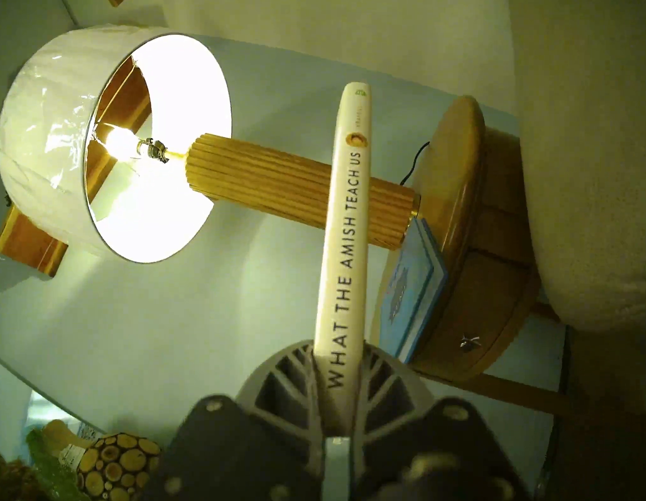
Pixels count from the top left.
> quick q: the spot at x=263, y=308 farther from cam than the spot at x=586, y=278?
yes
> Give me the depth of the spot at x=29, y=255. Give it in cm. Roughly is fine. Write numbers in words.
eighty-two centimetres
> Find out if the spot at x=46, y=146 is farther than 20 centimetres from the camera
yes
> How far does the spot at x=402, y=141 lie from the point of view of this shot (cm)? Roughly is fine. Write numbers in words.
one hundred eight centimetres
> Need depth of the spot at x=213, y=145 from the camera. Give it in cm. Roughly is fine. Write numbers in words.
fifty-six centimetres
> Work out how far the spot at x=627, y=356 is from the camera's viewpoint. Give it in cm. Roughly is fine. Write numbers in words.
fifty centimetres
